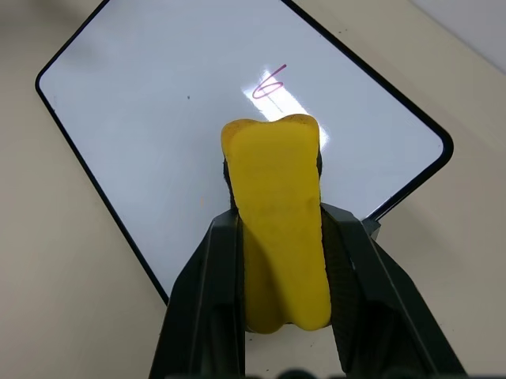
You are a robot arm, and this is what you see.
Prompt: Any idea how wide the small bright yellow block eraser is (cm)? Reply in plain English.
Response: Around 2.2 centimetres across.

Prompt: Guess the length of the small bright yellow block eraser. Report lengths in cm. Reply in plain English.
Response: I make the small bright yellow block eraser about 5.7 centimetres.

